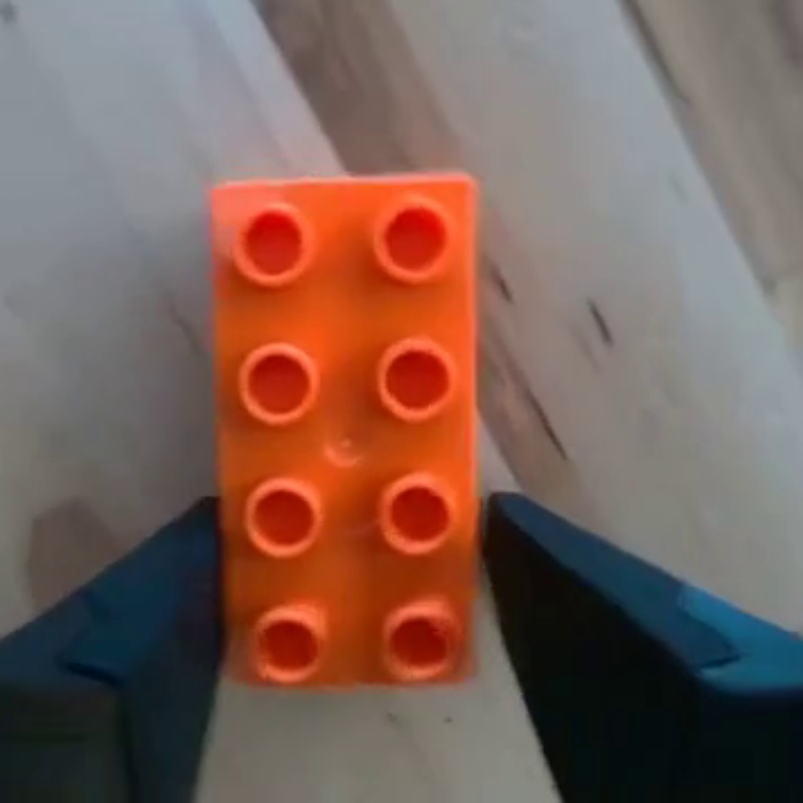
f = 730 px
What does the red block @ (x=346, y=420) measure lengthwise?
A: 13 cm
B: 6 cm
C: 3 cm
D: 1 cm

B

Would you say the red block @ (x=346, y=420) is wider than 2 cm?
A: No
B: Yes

B

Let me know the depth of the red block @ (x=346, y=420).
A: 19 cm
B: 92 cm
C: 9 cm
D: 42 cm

C

